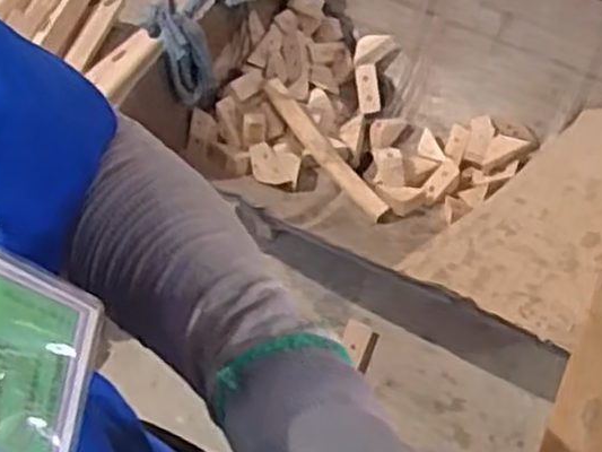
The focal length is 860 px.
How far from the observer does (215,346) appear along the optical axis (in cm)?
30.6

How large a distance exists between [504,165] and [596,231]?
32.5cm

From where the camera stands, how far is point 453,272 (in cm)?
116.8

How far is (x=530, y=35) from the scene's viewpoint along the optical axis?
1395 millimetres

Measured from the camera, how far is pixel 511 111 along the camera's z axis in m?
1.434

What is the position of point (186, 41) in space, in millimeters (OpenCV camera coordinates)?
(-175, -283, 1328)

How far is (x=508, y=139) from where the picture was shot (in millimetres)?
1395

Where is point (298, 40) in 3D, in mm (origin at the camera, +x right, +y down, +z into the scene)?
(-4, -326, 1511)

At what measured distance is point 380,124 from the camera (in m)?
1.484

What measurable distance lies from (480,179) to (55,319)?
119.5 cm

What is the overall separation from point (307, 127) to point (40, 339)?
1227 mm

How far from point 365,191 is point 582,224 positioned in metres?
0.408

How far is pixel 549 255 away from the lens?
1105mm

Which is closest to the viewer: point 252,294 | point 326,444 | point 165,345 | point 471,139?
point 326,444

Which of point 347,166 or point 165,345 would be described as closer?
point 165,345

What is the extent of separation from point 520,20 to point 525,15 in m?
0.014

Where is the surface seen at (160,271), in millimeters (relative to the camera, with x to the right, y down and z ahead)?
(-55, 18, 340)

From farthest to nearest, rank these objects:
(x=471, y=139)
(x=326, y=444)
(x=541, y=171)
(x=471, y=139)
(x=541, y=171)
(x=326, y=444)

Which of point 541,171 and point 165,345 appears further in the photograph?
point 541,171

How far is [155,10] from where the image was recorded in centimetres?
131.6

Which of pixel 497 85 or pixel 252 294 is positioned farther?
pixel 497 85

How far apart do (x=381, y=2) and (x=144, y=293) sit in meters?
1.254

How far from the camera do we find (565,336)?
3.229 ft
